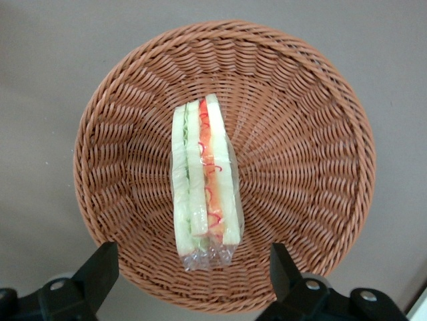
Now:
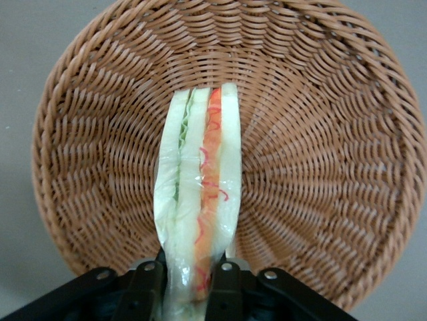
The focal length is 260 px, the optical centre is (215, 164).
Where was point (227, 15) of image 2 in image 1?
[205, 52]
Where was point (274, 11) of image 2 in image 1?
[238, 45]
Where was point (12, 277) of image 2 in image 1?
hidden
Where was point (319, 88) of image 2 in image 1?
[285, 93]
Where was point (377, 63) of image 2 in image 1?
[318, 69]
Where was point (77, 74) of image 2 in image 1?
[102, 112]
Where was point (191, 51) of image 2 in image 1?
[182, 81]
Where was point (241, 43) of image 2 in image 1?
[219, 69]
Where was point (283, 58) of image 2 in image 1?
[253, 75]
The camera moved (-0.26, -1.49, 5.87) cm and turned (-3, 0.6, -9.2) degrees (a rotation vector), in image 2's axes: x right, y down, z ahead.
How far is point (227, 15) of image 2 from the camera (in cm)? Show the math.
In image 1: (205, 52)
Lens distortion: small
Corrected for the turn = (205, 52) rotated by (3, -0.6, 9.2) degrees = (222, 35)
Parallax in y = 35 - 15 = 20 px
Pixels from centre = 35 - 164 = -129 px
Depth = (focal length * move down - pixels from centre * move ahead) / parallax = (260 * (-1.49) - (-129) * 5.87) / 20 = (-387.4 - (-757.23)) / 20 = 369.83 / 20 = 18.5 cm
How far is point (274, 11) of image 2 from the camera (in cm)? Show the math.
In image 1: (238, 45)
Lens distortion: small
Corrected for the turn = (238, 45) rotated by (3, -0.6, 9.2) degrees = (256, 34)
Parallax in y = 34 - 11 = 23 px
Pixels from centre = 34 - 164 = -130 px
Depth = (focal length * move down - pixels from centre * move ahead) / parallax = (260 * (-1.49) - (-130) * 5.87) / 23 = (-387.4 - (-763.1)) / 23 = 375.7 / 23 = 16.3 cm
